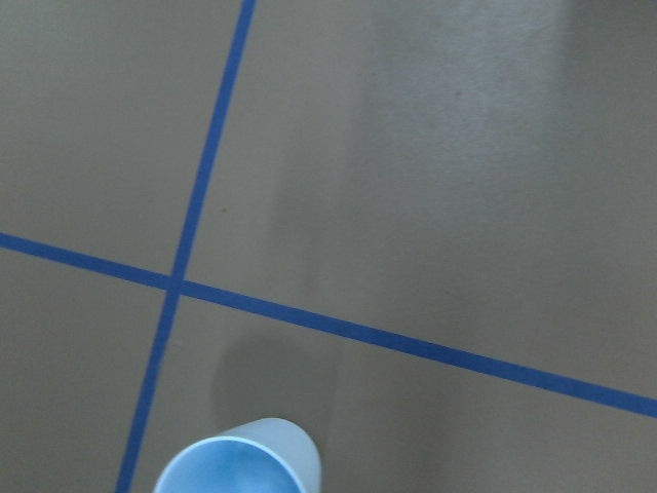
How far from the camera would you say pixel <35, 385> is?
33.2 cm
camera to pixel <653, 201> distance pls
27.5 cm
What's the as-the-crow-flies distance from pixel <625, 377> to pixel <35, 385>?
38.1 cm
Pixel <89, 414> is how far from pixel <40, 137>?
20.5 cm
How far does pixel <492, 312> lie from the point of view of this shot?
28.4 cm
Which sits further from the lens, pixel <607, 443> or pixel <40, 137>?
pixel <40, 137>
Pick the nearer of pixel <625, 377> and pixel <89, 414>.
pixel <625, 377>
